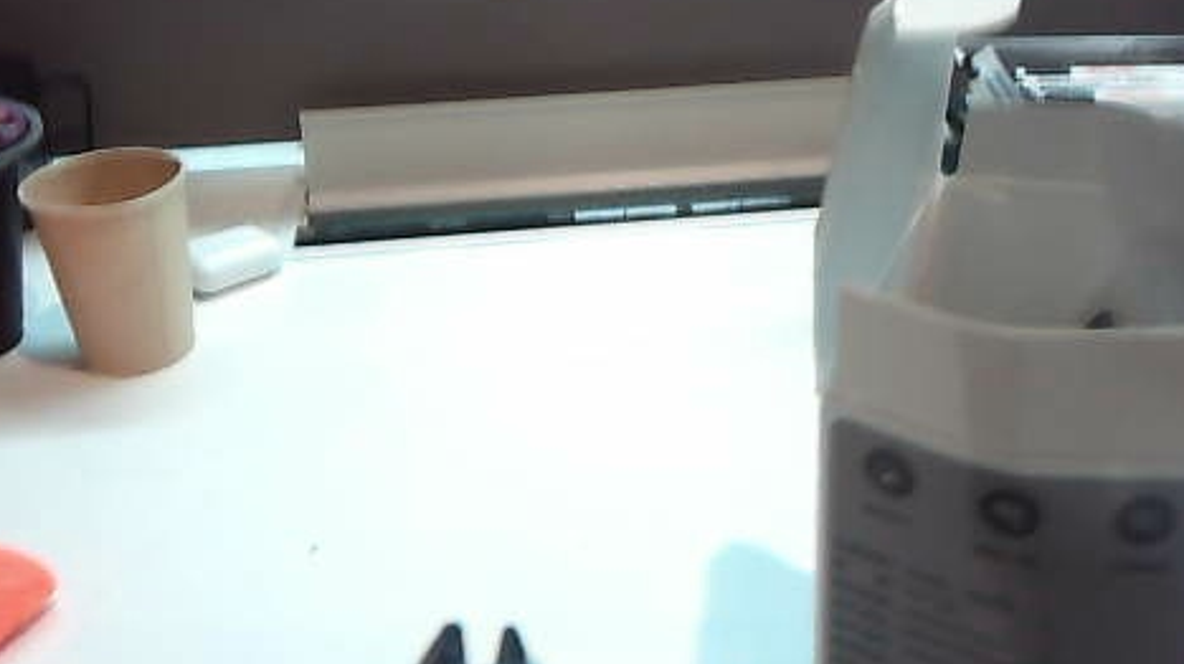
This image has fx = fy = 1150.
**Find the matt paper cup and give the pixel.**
[112, 262]

